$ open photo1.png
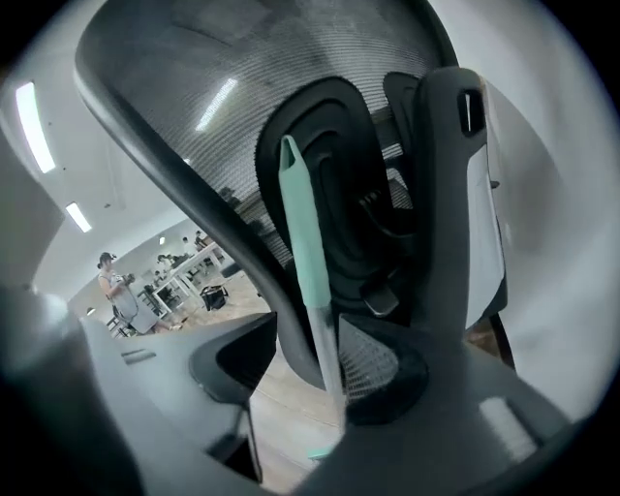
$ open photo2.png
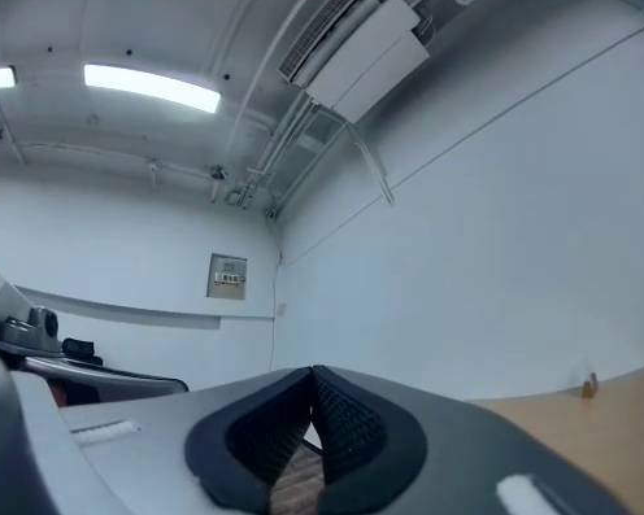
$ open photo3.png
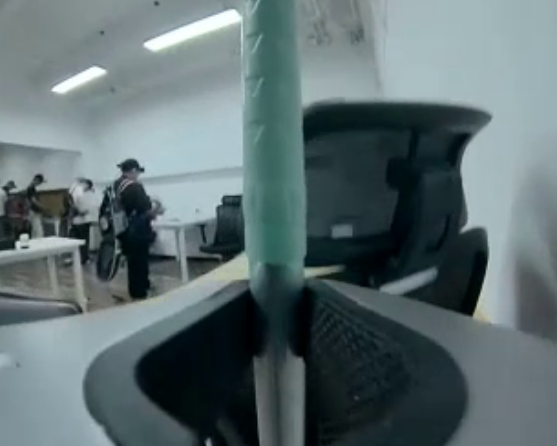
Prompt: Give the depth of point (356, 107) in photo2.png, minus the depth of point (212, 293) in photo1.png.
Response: -27 centimeters

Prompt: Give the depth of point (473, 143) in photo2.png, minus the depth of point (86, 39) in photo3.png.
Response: -195 centimeters

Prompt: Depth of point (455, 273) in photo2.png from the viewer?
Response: 95 centimeters

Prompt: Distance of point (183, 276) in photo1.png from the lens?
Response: 163 centimeters

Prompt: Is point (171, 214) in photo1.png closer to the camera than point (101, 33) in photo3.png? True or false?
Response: False

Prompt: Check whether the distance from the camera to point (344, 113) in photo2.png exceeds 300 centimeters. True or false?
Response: False

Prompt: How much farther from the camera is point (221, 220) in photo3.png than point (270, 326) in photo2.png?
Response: 157 centimeters

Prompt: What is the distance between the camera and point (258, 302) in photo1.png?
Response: 141 centimeters

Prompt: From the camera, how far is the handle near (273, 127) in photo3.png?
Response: 10 centimeters

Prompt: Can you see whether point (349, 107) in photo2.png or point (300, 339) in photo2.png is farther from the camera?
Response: Point (300, 339) in photo2.png

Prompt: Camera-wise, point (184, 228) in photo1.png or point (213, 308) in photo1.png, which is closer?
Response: Point (213, 308) in photo1.png

